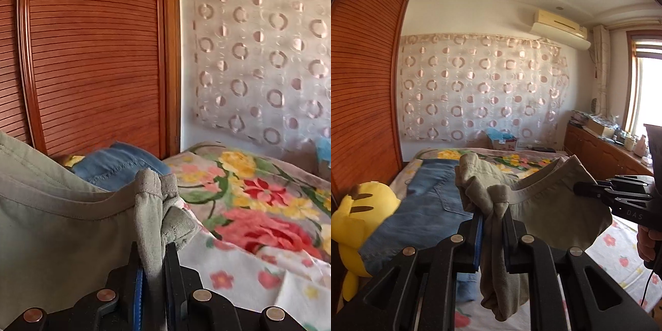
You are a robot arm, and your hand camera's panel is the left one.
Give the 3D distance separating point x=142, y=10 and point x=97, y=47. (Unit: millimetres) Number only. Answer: 328
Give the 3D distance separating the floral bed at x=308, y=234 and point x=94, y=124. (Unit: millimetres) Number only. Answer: 938
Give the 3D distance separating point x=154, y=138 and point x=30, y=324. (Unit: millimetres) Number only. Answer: 1249
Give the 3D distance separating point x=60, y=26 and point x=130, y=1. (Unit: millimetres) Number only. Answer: 375
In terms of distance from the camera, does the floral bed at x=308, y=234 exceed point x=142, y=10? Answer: No.
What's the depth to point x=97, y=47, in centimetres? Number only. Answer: 84.4
